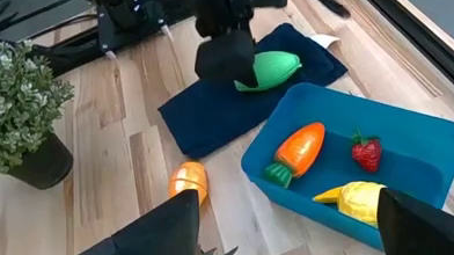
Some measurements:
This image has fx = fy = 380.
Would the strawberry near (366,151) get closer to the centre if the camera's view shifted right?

yes

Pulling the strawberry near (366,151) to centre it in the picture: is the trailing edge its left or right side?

right

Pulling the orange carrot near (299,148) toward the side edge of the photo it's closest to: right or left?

right

